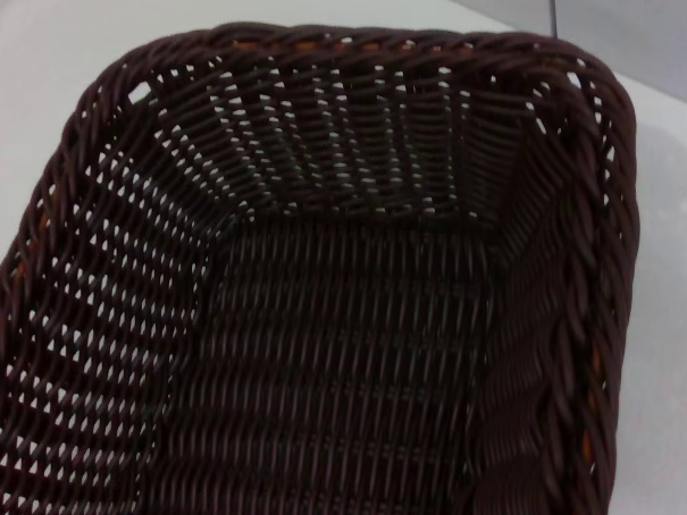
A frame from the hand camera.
Input: How far back from the lens is pixel [105, 106]? I need it in cm. A rough figure will do.
Output: 27 cm.
Input: Locate the basket with one point.
Output: [340, 356]
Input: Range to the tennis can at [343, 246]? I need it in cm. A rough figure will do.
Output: Tennis can not visible.
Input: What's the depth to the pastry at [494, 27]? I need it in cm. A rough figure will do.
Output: Not in view.
Input: Can you tell how far pixel [671, 377] is from the camera? I need it in cm. A rough figure will do.
Output: 25 cm.
